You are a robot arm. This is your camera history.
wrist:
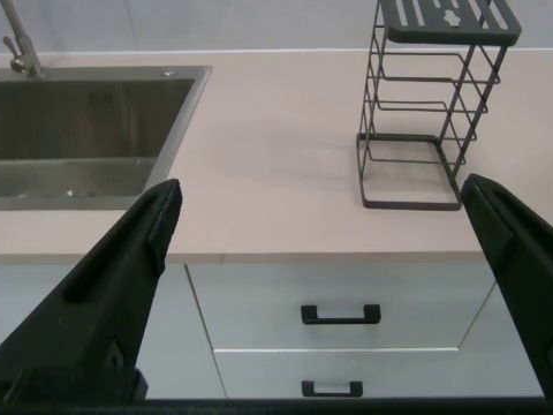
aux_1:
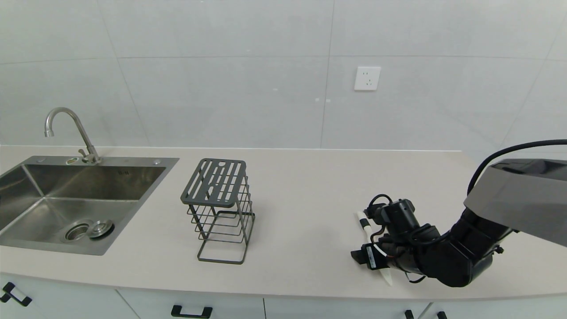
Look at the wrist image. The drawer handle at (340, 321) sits 467 millimetres from the camera.
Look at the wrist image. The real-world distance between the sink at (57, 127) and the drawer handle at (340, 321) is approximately 696 millimetres.
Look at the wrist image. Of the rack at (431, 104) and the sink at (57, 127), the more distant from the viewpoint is the sink.
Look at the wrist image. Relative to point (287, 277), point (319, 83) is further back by 269 millimetres.
